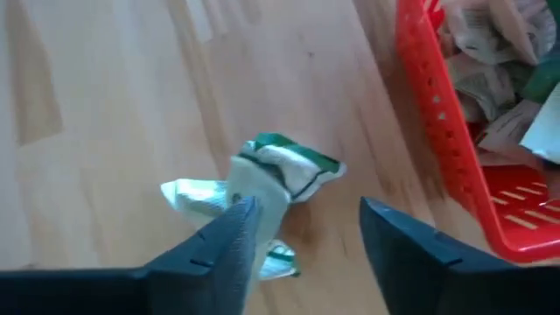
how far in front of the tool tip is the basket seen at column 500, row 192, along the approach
1.3 cm
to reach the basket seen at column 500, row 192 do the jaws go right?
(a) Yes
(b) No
(a) Yes
